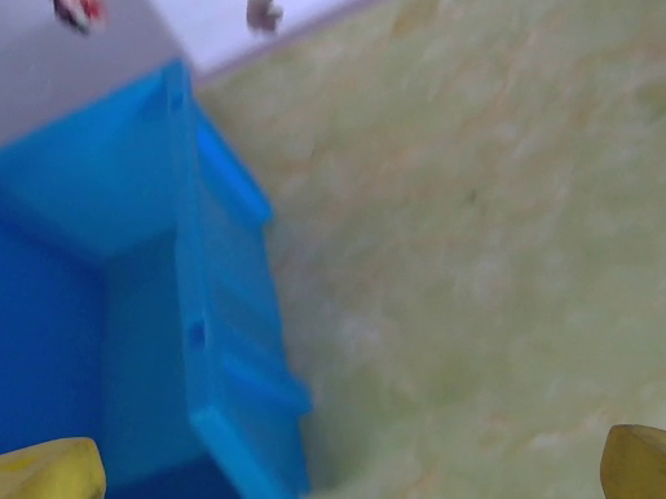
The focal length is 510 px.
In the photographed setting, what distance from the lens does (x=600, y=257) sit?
0.26 metres

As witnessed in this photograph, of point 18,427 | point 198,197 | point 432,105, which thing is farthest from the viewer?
point 432,105

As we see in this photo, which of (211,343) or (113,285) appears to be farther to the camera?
(113,285)

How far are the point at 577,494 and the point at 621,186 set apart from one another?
0.16 m

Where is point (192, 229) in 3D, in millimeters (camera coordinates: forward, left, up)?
(217, 60, 9)

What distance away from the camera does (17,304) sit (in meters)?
0.29

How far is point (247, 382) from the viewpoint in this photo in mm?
213

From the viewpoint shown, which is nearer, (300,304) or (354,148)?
(300,304)

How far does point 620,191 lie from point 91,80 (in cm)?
42.6

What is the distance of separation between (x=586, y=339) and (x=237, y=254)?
0.19 m

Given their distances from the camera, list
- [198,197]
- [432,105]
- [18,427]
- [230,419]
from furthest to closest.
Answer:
[432,105] → [18,427] → [198,197] → [230,419]

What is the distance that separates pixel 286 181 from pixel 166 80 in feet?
0.38

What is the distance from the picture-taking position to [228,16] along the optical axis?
0.43 meters

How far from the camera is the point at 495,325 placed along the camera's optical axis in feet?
0.87

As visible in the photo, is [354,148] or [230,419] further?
[354,148]

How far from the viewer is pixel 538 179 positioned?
0.30 m

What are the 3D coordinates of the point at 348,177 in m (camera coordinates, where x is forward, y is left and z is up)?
(0.347, -0.011, 0.049)

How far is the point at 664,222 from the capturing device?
10.23 inches

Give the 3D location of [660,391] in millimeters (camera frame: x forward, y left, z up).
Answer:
(225, -150, -65)

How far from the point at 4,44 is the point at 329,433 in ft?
1.29

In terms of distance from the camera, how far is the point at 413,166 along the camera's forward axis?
33.3cm

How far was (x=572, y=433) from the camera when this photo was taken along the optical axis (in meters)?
0.23

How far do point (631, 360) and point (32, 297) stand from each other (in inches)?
12.98
